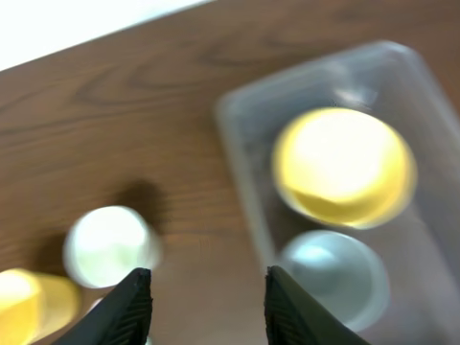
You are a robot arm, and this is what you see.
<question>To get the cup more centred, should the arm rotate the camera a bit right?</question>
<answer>yes</answer>
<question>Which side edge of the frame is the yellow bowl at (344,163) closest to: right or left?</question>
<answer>right</answer>
